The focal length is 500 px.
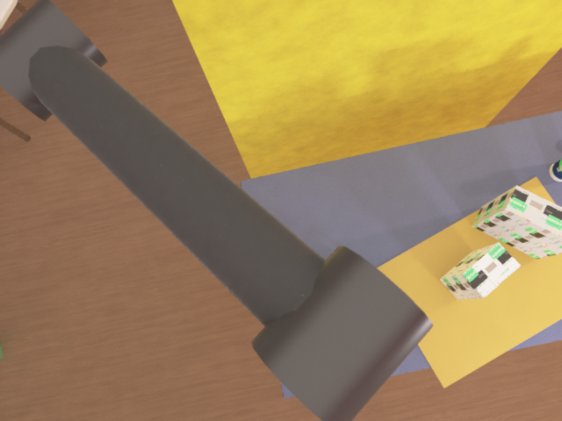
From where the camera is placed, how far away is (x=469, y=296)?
106.2cm

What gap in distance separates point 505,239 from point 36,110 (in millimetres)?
1001

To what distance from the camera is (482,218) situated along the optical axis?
1.132 metres

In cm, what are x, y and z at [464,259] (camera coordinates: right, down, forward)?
(43.1, 11.5, 116.8)

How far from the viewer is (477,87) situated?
1482mm

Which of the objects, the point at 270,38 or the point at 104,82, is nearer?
the point at 104,82

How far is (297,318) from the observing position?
40.6 centimetres

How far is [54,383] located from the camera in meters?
1.874

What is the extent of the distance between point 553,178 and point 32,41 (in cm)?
114.5

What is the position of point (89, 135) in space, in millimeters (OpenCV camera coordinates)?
(-212, -83, 548)

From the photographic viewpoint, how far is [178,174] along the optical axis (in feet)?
1.608

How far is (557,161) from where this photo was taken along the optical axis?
1189 mm

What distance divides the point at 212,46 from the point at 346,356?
75.6 centimetres

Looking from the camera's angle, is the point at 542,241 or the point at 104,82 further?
the point at 542,241

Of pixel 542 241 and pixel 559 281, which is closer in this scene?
pixel 542 241

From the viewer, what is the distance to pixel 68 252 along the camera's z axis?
77.62 inches

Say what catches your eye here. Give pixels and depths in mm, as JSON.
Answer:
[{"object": "box", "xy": [479, 272], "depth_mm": 997}]

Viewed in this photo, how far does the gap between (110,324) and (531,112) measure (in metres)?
1.853
